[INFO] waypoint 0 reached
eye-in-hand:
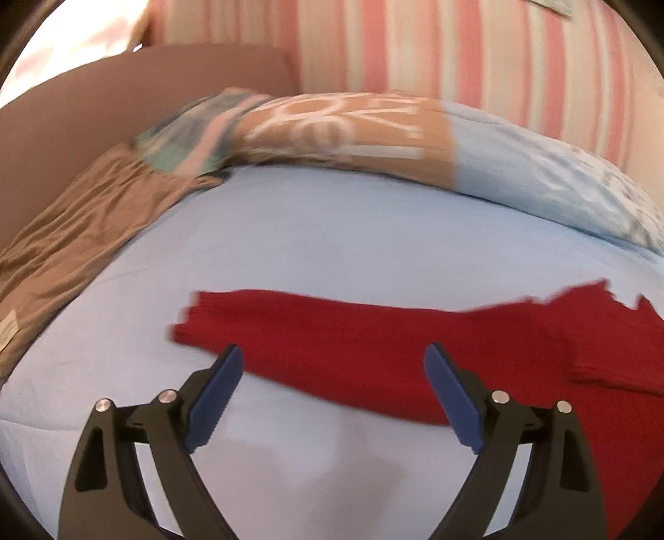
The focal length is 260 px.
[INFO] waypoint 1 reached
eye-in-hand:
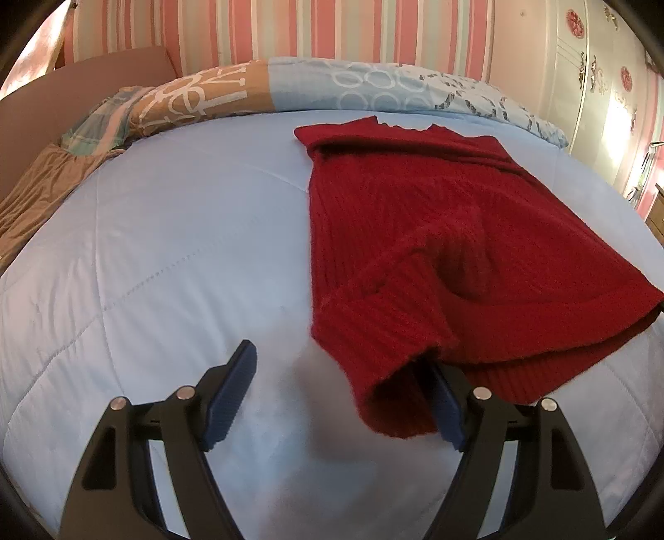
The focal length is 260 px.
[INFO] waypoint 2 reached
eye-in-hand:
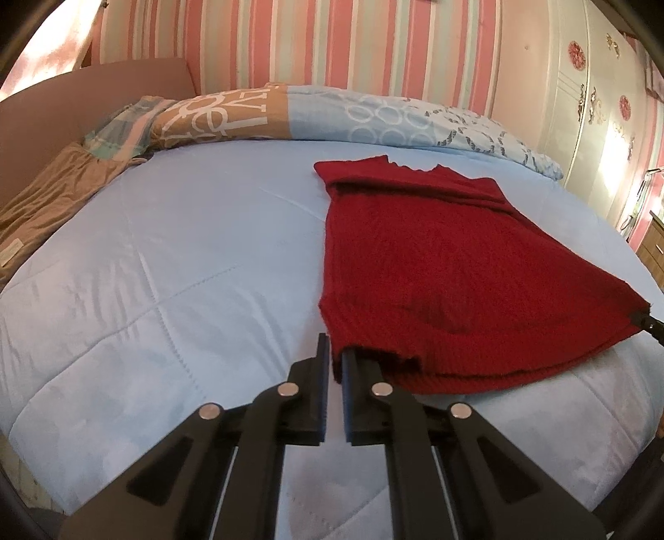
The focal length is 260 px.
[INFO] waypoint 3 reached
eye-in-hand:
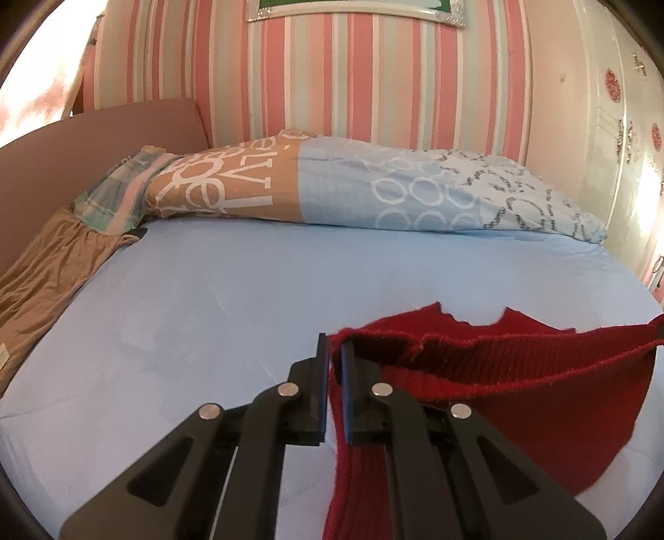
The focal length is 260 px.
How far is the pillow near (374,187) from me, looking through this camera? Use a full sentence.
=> The pillow near (374,187) sits 0.622 m from the camera.
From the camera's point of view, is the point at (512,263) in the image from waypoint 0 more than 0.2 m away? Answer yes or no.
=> Yes.
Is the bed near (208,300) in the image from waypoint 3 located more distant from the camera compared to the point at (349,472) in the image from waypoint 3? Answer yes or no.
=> Yes.
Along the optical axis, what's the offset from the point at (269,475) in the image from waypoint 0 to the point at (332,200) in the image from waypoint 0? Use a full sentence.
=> The depth offset of the point at (332,200) in the image from waypoint 0 relative to the point at (269,475) in the image from waypoint 0 is 0.316 m.
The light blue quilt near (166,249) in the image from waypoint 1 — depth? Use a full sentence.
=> Along the camera's viewing axis, the light blue quilt near (166,249) in the image from waypoint 1 is 0.205 m out.
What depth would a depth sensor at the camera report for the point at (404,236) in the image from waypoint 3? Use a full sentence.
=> The camera is separated from the point at (404,236) in the image from waypoint 3 by 0.626 m.
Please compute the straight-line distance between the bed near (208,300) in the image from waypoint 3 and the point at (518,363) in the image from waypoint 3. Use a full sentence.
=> Measured point to point, the bed near (208,300) in the image from waypoint 3 and the point at (518,363) in the image from waypoint 3 are 0.451 m apart.
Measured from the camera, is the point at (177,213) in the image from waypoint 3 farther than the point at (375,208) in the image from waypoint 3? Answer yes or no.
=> Yes.
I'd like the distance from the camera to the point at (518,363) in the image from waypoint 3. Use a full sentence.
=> As far as I can tell, the point at (518,363) in the image from waypoint 3 is 0.120 m from the camera.
